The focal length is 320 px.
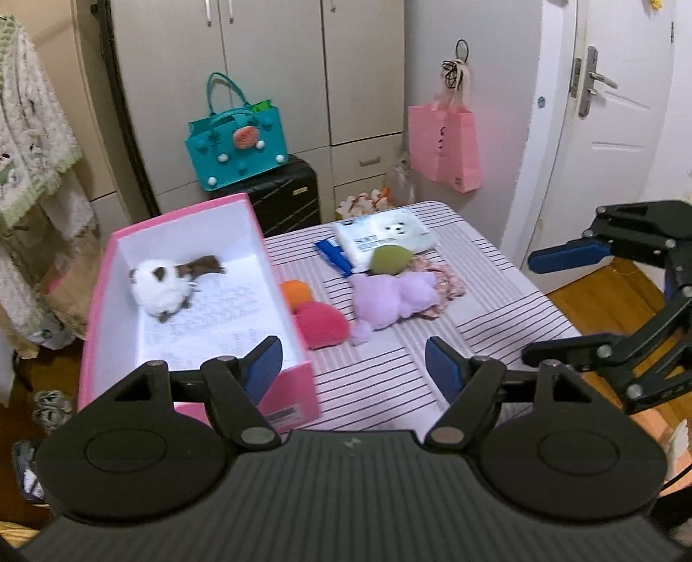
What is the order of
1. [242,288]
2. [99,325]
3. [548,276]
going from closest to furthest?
[99,325] → [242,288] → [548,276]

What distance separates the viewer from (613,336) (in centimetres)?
11.8

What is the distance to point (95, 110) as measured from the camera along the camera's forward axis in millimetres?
799

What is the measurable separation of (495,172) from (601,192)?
53.1 centimetres

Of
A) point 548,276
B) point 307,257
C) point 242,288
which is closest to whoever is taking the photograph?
point 242,288

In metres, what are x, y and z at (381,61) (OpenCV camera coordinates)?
(0.128, -0.816, 1.091)

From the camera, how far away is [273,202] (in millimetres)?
1016

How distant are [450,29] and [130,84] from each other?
42.83 inches

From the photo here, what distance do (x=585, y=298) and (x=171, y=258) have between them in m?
1.656

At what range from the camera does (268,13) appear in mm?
804

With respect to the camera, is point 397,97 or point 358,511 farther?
point 397,97

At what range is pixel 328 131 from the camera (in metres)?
1.195

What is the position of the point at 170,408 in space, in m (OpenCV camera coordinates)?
(-0.045, 0.036, 0.067)

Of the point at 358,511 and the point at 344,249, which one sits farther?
the point at 344,249

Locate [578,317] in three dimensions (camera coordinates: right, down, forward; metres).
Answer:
(1.040, 0.228, 1.185)

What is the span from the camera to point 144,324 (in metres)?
0.379

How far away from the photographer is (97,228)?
1.040m

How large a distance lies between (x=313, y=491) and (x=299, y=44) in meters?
1.211

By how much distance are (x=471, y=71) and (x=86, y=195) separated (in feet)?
4.894

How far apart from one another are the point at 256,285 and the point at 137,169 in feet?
2.875

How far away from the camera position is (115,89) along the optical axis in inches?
28.97

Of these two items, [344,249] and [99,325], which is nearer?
[99,325]

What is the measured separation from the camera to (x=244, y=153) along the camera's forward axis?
3.030 feet
